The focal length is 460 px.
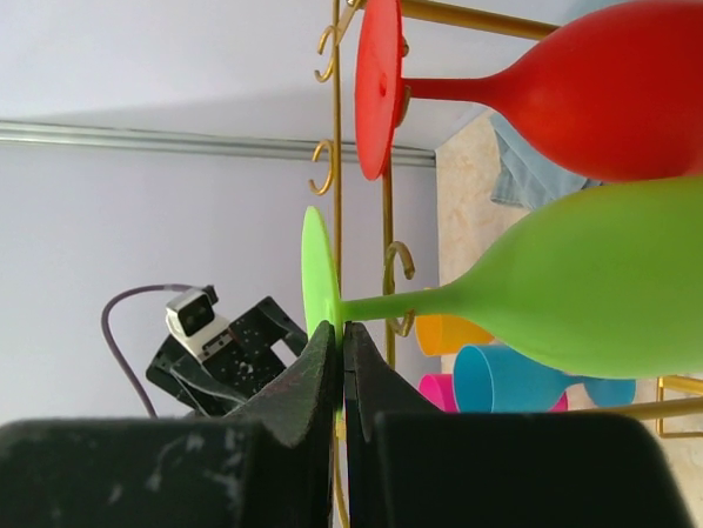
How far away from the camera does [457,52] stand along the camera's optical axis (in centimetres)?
62.4

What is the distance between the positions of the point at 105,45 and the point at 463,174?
1.923 feet

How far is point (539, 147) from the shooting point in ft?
0.68

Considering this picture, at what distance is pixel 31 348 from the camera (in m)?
0.82

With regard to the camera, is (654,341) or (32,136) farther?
(32,136)

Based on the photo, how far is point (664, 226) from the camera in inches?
4.88

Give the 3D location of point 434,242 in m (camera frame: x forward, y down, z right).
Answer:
(1.011, -0.046, 0.182)

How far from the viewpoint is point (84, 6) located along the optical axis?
20.41 inches

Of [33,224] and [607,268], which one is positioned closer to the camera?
[607,268]

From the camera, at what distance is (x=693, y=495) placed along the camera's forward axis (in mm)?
398

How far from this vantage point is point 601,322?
0.13 m

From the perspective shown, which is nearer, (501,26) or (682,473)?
(501,26)

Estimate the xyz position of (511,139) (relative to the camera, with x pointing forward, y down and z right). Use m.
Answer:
(0.617, -0.168, 0.216)

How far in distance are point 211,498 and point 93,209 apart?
37.80 inches

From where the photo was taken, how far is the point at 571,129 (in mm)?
188

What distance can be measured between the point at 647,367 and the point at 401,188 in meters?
0.89

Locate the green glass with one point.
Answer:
[616,273]

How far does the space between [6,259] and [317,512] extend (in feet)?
3.19
